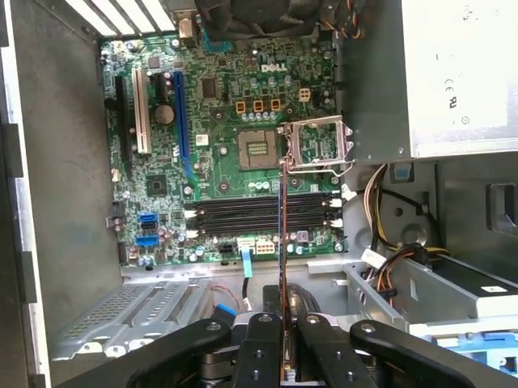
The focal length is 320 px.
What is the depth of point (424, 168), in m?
0.351
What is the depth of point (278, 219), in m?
0.338
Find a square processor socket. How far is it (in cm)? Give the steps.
Location: (257, 149)
Opposite edges: (257, 130), (259, 168)
Size in the image = sqrt((259 - 257)**2 + (168 - 130)**2) = 38 px
Physical size ~ 4.0 cm
Depth = focal length * physical size / size in the image = 320 * 4.0 / 38 = 33.7 cm
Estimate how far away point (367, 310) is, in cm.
28.6
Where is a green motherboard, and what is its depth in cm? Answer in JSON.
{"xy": [220, 97], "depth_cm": 33.7}
